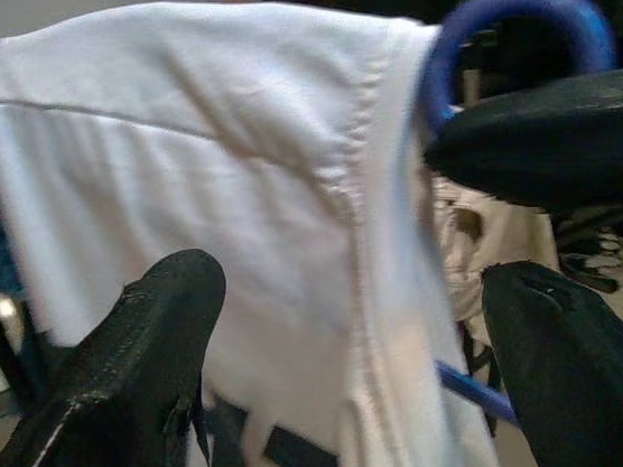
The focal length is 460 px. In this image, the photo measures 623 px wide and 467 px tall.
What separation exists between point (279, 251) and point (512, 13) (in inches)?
3.43

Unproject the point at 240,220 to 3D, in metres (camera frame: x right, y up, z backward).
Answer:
(-0.021, 0.004, -0.137)

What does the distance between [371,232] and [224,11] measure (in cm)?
7.4

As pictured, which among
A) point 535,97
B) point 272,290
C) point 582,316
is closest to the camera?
point 582,316

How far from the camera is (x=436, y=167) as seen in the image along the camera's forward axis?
12.2 centimetres

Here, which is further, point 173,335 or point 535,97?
point 535,97

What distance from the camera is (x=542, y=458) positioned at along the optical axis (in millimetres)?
76

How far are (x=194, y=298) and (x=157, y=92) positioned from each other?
85 millimetres

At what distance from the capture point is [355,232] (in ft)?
0.377

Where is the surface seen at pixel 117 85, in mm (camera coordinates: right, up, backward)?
(-63, 48, -149)

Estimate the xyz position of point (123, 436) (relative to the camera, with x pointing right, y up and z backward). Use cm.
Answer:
(-2.5, -2.8, -6.0)

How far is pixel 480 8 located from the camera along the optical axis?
0.113 m

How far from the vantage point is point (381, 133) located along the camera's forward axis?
0.109 metres

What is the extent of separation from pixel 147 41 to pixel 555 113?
0.116m

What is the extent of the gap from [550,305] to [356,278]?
0.164 ft

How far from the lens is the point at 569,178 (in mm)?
107

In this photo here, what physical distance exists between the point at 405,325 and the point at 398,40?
7.3cm

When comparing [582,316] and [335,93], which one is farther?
[335,93]

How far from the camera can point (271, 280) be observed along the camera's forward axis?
5.47 inches

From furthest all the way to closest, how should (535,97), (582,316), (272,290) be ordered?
(272,290) → (535,97) → (582,316)

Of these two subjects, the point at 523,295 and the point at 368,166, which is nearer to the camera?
the point at 523,295

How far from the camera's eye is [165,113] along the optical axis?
0.142 metres

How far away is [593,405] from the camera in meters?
0.062
